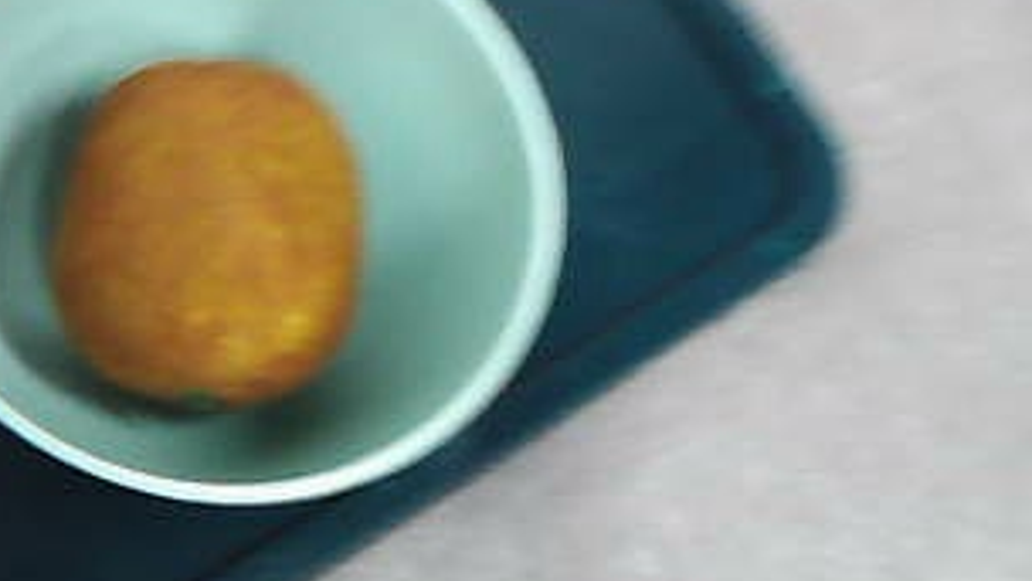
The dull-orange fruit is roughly 58 millimetres across.
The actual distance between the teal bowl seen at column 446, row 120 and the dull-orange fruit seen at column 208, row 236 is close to 58 millimetres.
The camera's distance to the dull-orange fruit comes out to 290 millimetres.
